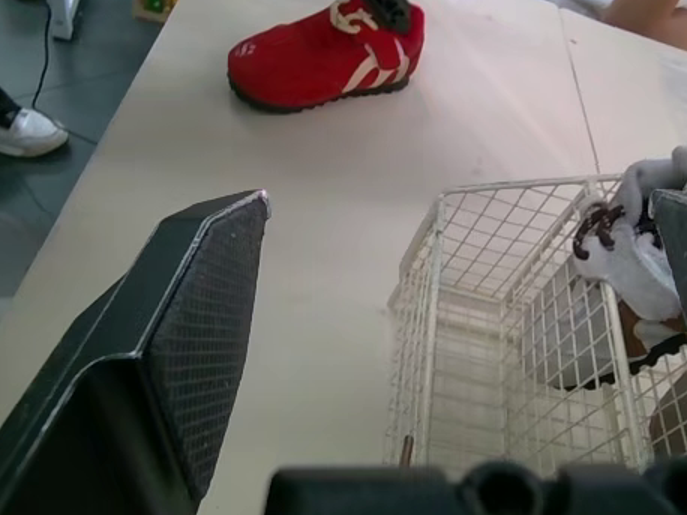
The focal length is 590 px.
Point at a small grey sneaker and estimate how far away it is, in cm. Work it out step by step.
Position in the image: (21, 134)
Edge pixels: (6, 114), (6, 153)
Span in the image = 153 − 114 = 39 px
True span ≈ 8.1 cm
Distance = focal length × true span ÷ span in the image = 590 × 8.1 ÷ 39 = 122.5 cm
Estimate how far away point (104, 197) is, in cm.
34.5
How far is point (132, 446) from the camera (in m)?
0.062
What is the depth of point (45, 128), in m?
1.251
